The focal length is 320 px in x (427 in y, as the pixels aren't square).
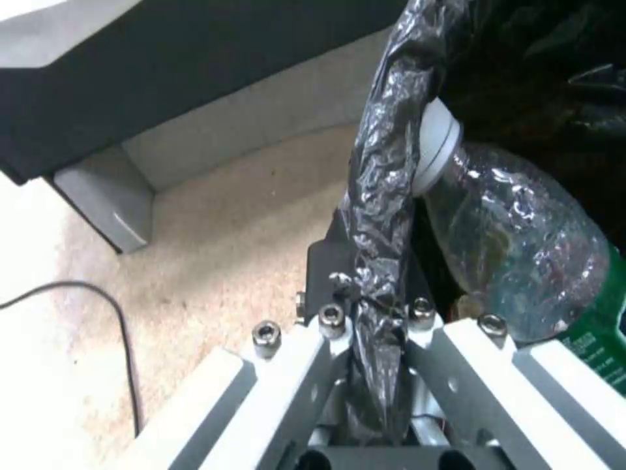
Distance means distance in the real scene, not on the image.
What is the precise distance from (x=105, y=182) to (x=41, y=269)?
0.271 metres

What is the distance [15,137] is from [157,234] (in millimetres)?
247

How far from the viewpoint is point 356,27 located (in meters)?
0.428

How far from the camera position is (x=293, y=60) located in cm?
43.7

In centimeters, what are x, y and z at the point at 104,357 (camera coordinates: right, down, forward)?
(-34.1, 14.6, 52.0)

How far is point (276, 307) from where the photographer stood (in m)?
0.486

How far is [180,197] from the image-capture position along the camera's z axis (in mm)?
662

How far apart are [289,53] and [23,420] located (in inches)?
23.24

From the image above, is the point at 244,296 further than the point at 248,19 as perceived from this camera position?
Yes

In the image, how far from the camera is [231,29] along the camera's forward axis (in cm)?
38.0

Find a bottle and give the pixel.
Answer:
(521, 261)

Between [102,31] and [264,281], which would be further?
[264,281]

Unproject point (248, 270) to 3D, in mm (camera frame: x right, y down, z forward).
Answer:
(-105, 40, 535)

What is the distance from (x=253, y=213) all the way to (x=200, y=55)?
244 mm

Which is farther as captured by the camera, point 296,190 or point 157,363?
point 296,190

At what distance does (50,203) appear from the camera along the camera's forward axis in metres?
0.765

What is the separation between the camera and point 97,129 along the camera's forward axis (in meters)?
0.441

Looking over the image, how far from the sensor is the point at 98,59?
358 millimetres
